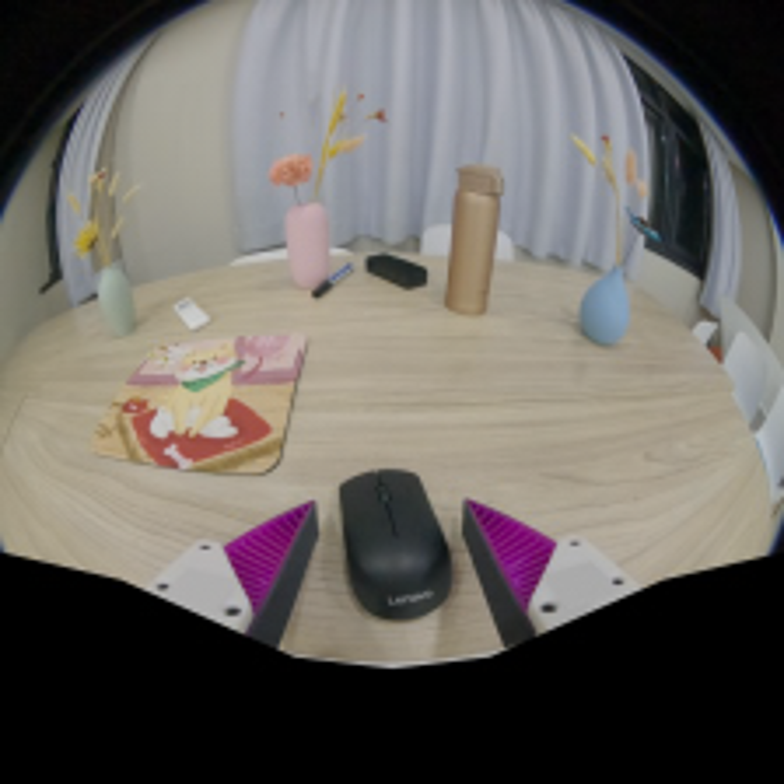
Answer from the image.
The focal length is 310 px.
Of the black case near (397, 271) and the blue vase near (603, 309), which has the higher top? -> the blue vase
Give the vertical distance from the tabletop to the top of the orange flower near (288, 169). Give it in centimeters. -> about 22.7 centimetres
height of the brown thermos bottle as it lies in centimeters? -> about 20.3 centimetres
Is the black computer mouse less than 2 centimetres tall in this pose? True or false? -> false
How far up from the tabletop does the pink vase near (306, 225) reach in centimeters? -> about 13.5 centimetres
